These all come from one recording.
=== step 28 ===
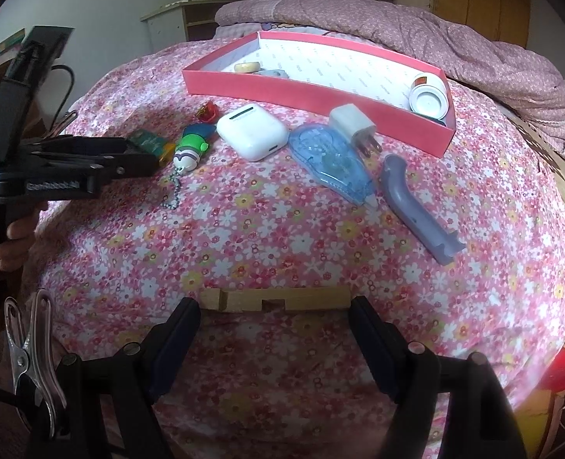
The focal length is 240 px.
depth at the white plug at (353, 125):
154 millimetres
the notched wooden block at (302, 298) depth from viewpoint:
113 millimetres
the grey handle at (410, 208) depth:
133 millimetres
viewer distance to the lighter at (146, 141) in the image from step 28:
182 millimetres
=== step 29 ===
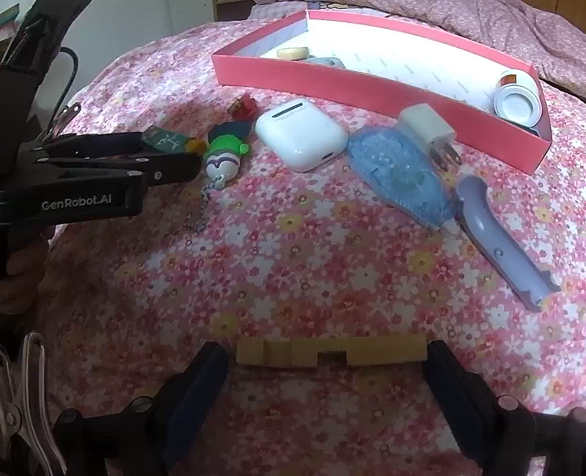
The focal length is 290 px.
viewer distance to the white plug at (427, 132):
143 millimetres
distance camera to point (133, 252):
151 millimetres
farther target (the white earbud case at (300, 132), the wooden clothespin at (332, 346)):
The white earbud case
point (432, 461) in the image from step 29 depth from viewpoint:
76 millimetres
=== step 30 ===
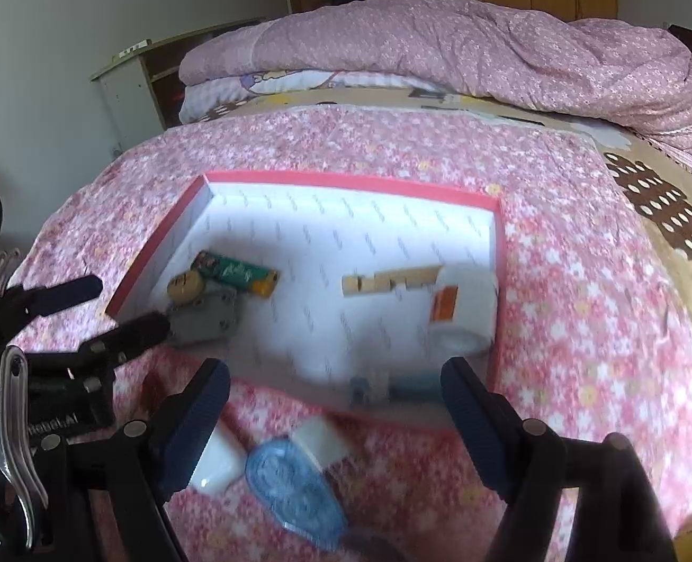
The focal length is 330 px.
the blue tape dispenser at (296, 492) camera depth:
153 millimetres
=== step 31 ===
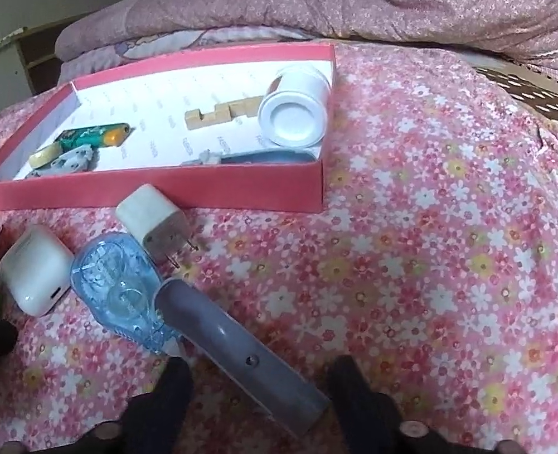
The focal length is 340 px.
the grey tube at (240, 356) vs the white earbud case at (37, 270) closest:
The grey tube
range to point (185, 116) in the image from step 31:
231 millimetres
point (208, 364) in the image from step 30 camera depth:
100 millimetres
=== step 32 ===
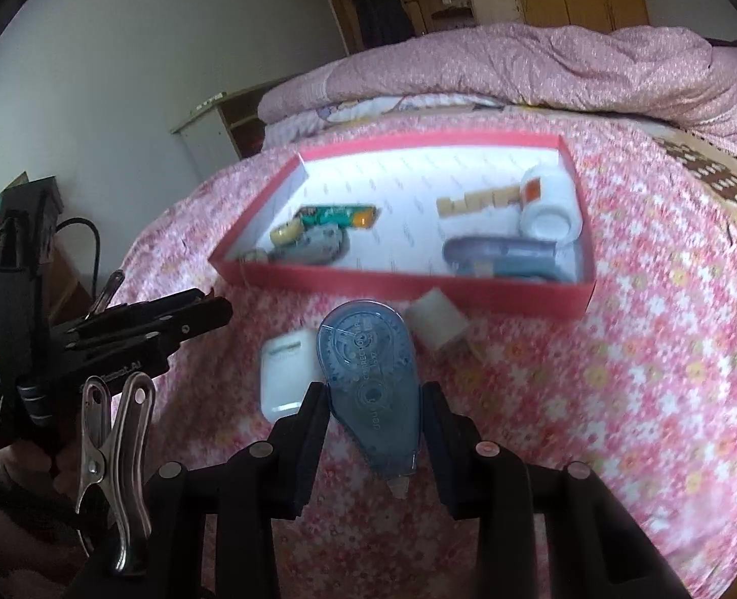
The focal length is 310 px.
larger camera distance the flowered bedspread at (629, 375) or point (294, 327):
Point (294, 327)
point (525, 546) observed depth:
41 millimetres
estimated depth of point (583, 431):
111 millimetres
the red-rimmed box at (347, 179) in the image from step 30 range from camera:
258 millimetres
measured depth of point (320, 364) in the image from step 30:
203 millimetres
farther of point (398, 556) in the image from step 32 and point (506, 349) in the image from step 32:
Point (506, 349) in the image from step 32
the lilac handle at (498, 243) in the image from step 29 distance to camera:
116 millimetres
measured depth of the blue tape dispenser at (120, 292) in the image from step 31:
142 millimetres
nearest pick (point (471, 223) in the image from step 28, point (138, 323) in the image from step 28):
Point (138, 323) in the image from step 28
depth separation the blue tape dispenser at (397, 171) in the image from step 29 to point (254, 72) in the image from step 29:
68 millimetres
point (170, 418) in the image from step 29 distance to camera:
63 millimetres
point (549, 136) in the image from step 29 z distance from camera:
123 millimetres
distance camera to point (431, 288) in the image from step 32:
164 millimetres
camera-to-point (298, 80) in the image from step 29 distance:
200 millimetres
